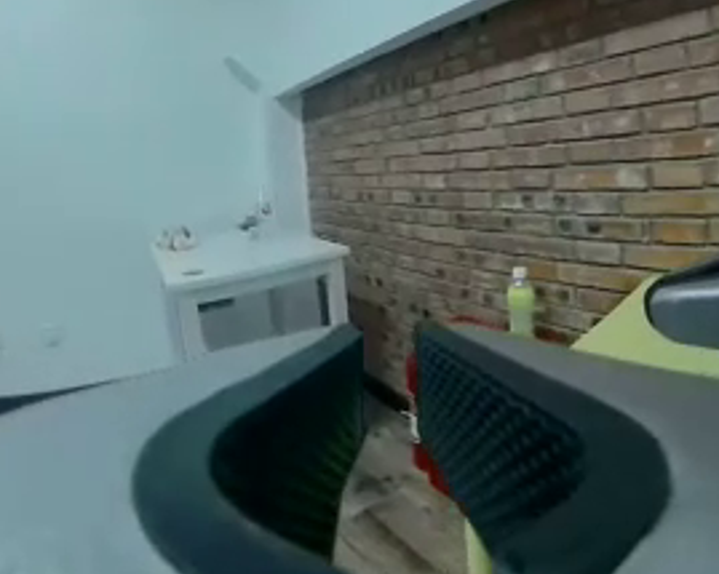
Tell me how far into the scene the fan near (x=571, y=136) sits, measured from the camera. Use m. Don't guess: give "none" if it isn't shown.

none

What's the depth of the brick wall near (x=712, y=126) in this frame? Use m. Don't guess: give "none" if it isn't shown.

0.59 m

